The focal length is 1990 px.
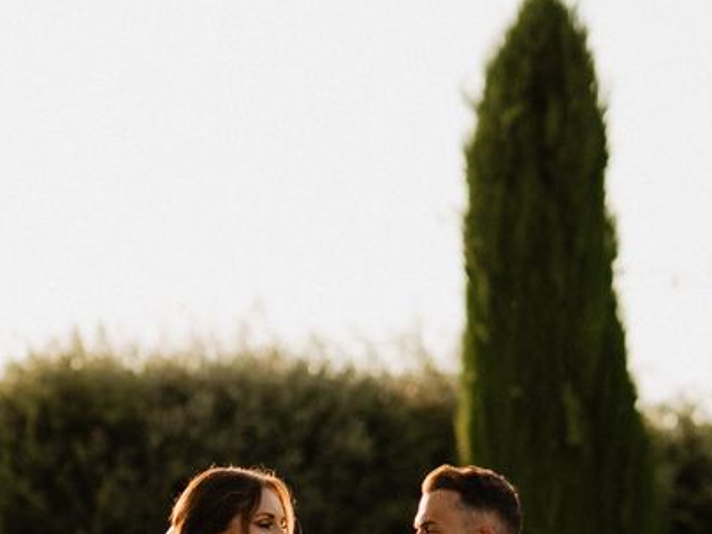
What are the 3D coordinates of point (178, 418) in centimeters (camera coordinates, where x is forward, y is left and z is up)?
(1203, 107, -92)

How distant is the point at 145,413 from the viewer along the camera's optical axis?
12.1 metres

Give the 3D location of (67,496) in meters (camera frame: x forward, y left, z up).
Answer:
(11.93, 1.73, -1.38)

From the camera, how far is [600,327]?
11272 mm

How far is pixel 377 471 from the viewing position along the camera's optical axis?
12631 mm

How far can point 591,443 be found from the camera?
11.1 m

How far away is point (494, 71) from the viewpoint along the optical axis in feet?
38.5

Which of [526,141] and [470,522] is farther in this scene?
[526,141]

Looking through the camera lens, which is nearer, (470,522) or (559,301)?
(470,522)

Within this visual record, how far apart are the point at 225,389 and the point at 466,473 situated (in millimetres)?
7277

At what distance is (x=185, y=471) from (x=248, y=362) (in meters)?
0.95

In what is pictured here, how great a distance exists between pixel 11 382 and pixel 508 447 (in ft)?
10.4

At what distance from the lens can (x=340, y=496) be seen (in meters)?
12.4

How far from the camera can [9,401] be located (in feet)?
39.8

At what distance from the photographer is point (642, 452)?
11.3m

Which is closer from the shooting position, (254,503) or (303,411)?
(254,503)

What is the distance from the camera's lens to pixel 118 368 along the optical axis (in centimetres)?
1236

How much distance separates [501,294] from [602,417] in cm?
90

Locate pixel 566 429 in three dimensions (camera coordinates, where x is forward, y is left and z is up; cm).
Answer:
(1109, -118, -91)

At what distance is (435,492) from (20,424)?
730 cm

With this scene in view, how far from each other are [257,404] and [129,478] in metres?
0.95
